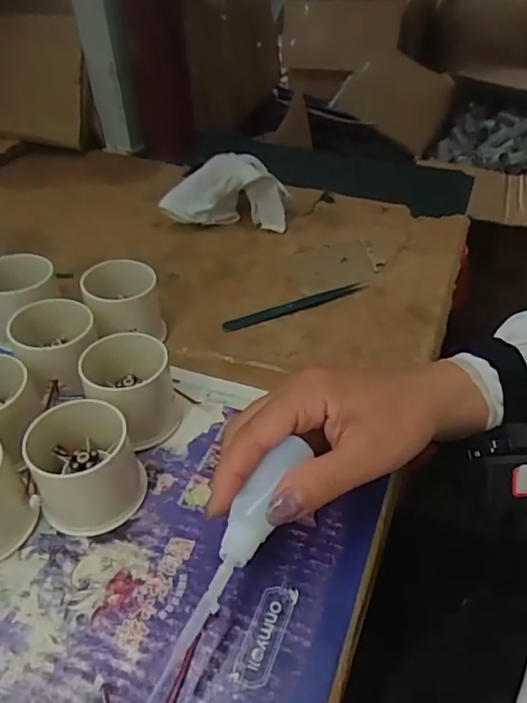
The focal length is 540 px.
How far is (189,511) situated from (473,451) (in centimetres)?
16.6

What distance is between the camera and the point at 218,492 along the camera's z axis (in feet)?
0.841

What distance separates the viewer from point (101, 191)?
574 millimetres

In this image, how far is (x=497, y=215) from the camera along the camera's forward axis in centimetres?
104.0

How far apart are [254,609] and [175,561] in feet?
0.157

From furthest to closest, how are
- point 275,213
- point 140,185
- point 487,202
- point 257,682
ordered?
point 487,202
point 140,185
point 275,213
point 257,682

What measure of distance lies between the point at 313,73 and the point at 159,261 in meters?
1.923

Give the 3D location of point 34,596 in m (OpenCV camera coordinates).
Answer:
(-0.111, 0.119, 0.262)

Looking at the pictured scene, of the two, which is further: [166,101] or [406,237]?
[166,101]

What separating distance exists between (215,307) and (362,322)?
118 mm

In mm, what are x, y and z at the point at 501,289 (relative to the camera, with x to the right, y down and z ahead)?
(583, -153, 1308)

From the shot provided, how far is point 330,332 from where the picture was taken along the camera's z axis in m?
0.409

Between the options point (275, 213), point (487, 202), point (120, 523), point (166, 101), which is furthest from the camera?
point (487, 202)

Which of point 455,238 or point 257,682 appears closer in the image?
point 257,682

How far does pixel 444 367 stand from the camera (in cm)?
30.3

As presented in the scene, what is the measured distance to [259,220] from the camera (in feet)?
1.721

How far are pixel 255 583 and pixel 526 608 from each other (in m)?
0.170

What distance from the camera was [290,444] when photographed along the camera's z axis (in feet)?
0.869

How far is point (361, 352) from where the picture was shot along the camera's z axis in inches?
15.44

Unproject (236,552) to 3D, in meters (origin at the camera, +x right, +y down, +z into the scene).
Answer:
(-0.012, 0.089, 0.236)

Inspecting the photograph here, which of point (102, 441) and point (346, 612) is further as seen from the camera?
point (102, 441)

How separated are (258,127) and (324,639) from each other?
88.7cm

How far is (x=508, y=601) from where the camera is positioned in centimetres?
31.7
